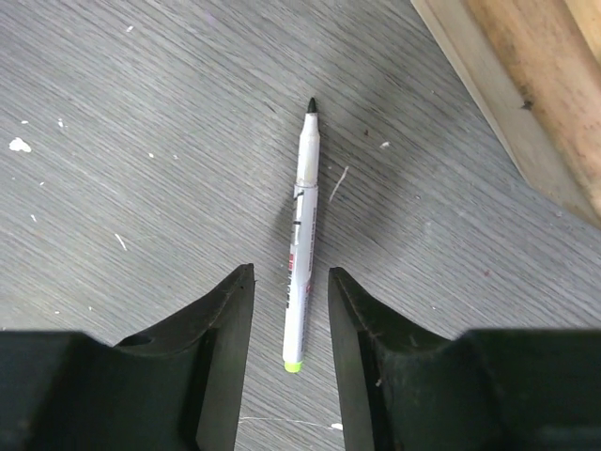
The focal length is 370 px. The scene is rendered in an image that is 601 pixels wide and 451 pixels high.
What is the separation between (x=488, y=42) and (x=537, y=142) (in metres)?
0.032

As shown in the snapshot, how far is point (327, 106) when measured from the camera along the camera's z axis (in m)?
0.147

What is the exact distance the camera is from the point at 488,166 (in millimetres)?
147

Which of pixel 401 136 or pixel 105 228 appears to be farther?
pixel 105 228

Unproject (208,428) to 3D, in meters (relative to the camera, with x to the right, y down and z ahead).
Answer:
(-0.018, 0.041, 0.076)

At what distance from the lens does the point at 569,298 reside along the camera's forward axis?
162 mm

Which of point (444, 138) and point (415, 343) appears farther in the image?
point (444, 138)

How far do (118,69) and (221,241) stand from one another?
86mm

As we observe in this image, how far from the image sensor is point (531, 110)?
0.300ft

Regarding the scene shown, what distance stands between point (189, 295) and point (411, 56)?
0.496 feet

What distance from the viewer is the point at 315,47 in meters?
0.140

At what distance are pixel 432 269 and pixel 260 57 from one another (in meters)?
0.116

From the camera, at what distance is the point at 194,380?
6.5cm

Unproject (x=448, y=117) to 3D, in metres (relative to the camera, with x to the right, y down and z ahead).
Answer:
(0.059, -0.043, 0.142)

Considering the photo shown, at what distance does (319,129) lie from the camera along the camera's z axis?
15.1 centimetres

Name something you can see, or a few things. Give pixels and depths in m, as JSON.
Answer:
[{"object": "uncapped white marker", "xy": [303, 221], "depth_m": 0.158}]

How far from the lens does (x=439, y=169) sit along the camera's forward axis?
15.0 cm
